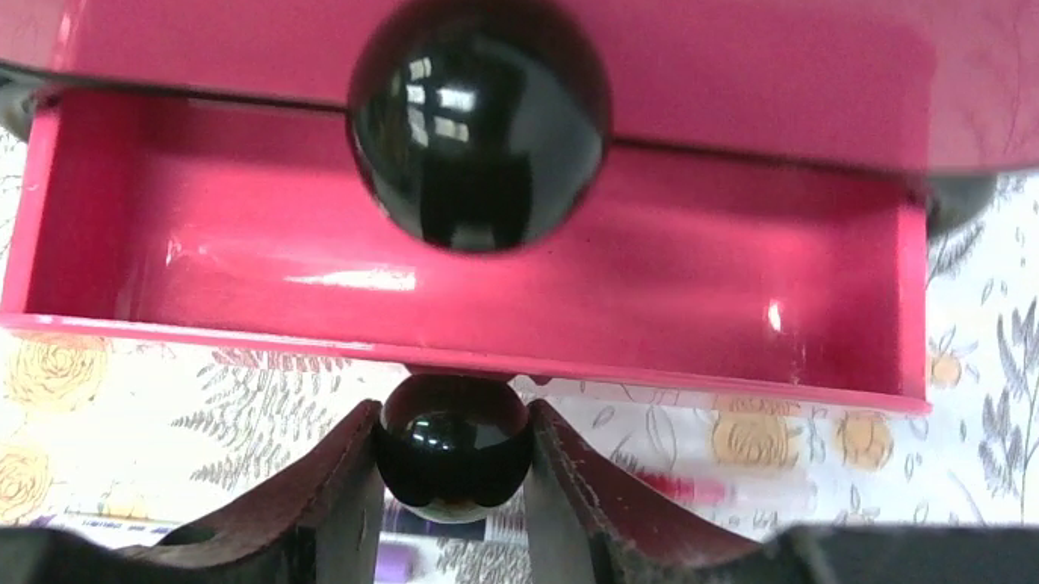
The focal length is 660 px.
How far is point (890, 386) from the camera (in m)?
0.120
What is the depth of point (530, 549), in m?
0.067
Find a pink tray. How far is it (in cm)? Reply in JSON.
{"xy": [725, 282], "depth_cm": 14.9}
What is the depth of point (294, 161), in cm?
15.4
